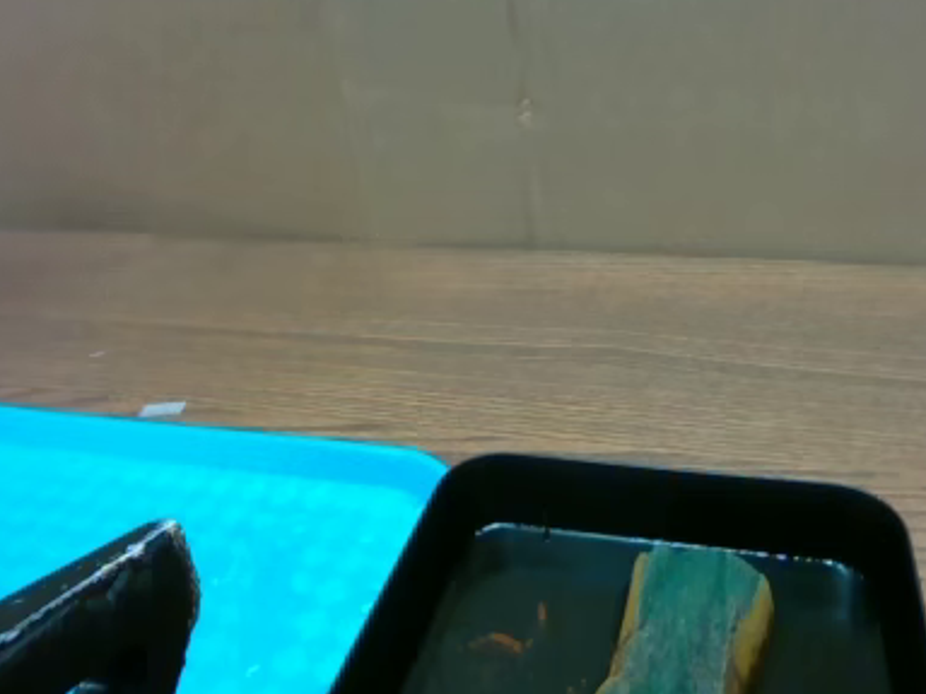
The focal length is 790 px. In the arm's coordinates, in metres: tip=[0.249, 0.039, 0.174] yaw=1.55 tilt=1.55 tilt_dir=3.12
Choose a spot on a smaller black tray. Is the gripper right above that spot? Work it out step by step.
Smaller black tray: at (493, 622)
Where the gripper would land: below the image
Error right in the image: about -0.037 m
Error up in the image: about 0.147 m
Image right, in the arm's axes = (cos(yaw), sin(yaw)) = (cos(1.55), sin(1.55)) = (0.021, 1.000)
Image up, in the arm's axes = (-sin(yaw), cos(yaw)) = (-1.000, 0.021)
Move = error right * image right + error up * image up = -0.037 * (0.021, 1.000) + 0.147 * (-1.000, 0.021) = (-0.148, -0.034) m
New position = tip + move = (0.249, 0.039) + (-0.148, -0.034) = (0.101, 0.005) m
Length of the move = sqrt((-0.148)^2 + (-0.034)^2) = 0.152 m
Lined up (within 0.02 m)? 0.152 >= 0.02, so no
